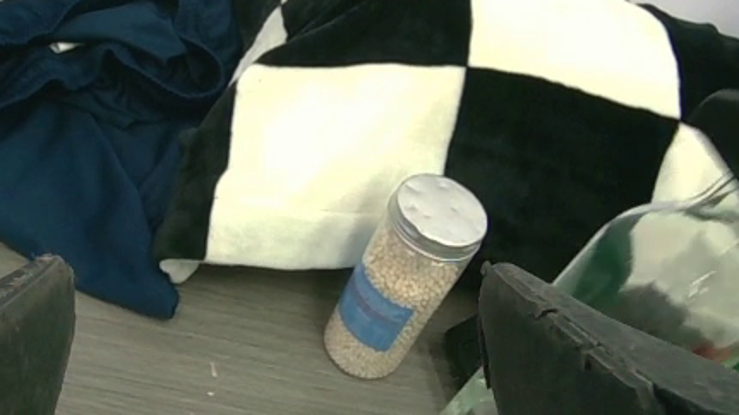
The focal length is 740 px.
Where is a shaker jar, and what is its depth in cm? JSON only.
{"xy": [426, 240], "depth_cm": 41.7}
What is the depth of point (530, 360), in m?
0.12
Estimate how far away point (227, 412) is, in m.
0.47
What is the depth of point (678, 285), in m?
0.24
